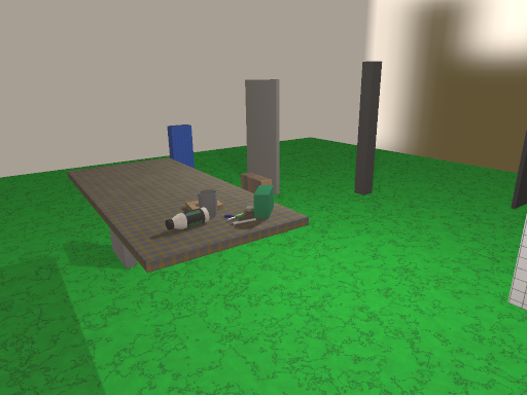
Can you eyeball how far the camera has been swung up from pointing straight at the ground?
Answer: roughly 72°
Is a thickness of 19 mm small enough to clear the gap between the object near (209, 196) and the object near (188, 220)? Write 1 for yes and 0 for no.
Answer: 0
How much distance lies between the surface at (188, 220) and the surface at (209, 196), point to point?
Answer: roughly 112 mm
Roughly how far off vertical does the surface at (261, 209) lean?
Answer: roughly 0°
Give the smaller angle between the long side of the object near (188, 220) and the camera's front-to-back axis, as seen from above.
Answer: roughly 49°
